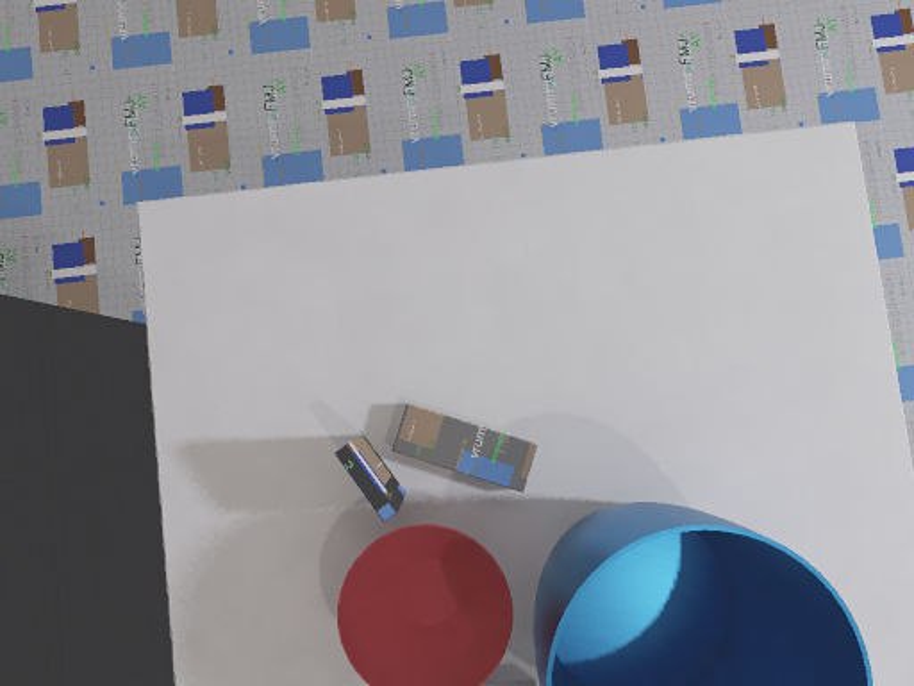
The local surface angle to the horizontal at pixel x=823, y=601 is 89°.
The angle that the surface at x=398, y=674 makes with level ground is 57°.
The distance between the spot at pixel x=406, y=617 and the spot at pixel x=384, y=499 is 11.0cm.
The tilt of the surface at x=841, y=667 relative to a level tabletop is 89°.
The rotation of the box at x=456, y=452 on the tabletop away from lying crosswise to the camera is 17°.
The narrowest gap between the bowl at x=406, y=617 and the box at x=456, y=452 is 3.8cm.
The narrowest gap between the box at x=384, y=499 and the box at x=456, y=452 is 1.1cm.
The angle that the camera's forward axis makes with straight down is 4°.
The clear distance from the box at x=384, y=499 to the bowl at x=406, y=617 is 1.0cm.
